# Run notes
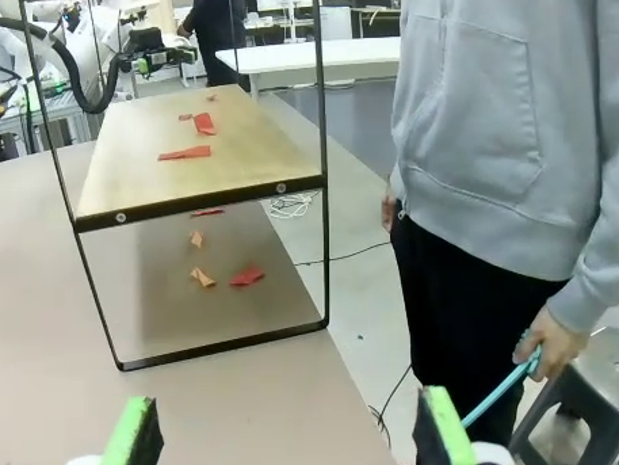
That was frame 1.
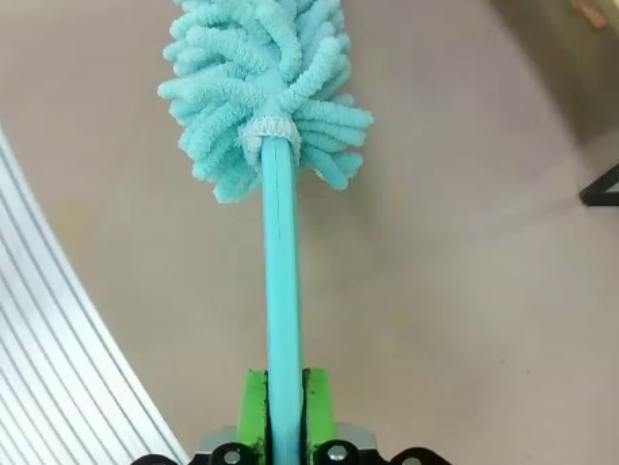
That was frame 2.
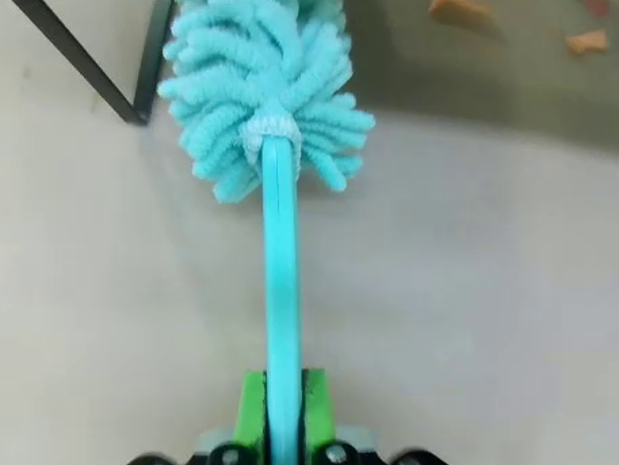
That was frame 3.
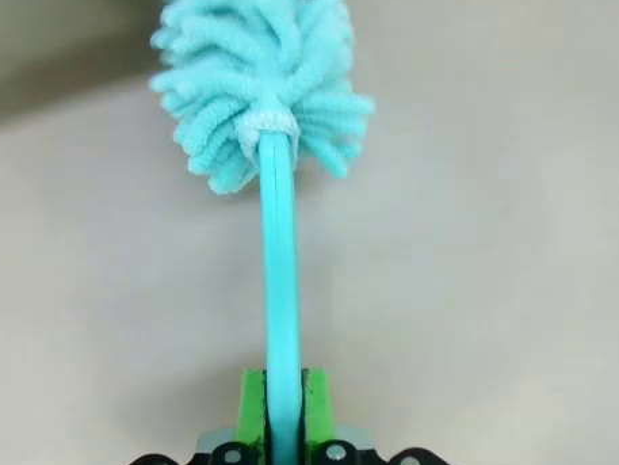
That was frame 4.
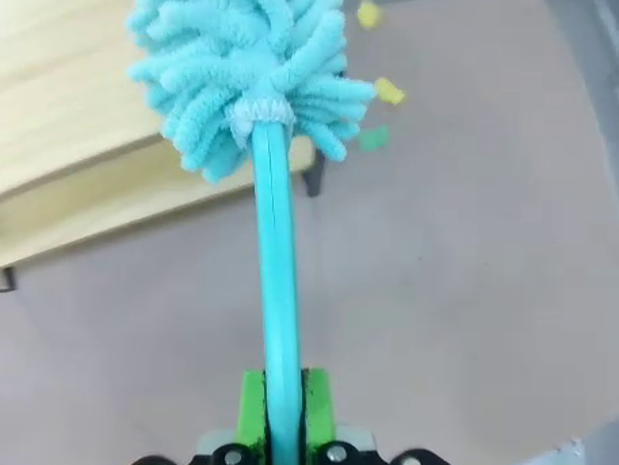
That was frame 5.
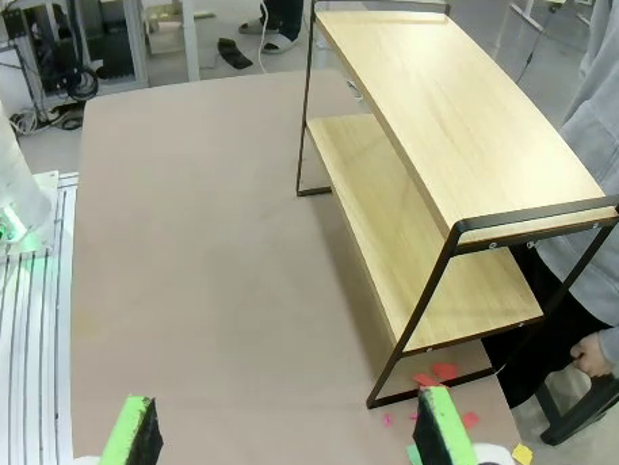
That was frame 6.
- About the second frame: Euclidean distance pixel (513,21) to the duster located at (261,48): 29.0 centimeters
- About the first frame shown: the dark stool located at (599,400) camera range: 91.4 centimeters
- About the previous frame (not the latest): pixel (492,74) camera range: 57.3 centimeters
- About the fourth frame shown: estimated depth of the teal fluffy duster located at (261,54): 14.1 centimeters
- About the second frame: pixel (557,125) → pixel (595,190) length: 5.9 centimeters
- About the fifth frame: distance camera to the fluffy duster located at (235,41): 13.7 centimeters
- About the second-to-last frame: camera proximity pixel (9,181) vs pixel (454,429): Pixel (9,181)
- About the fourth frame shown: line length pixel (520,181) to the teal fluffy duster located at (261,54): 19.8 centimeters
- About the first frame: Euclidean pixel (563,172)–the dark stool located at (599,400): 71.0 centimeters
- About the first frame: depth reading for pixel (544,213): 51.7 centimeters
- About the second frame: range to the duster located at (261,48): 14.5 centimeters
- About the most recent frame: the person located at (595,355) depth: 77.4 centimeters
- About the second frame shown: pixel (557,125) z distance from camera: 34.7 centimeters
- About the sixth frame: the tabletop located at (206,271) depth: 74.1 centimeters
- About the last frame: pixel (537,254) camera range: 85.6 centimeters
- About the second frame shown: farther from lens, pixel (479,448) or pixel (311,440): Pixel (479,448)
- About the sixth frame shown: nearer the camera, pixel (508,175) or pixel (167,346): Pixel (508,175)
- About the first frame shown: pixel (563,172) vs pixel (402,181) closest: Pixel (563,172)
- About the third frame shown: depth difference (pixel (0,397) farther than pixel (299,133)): 9.8 centimeters
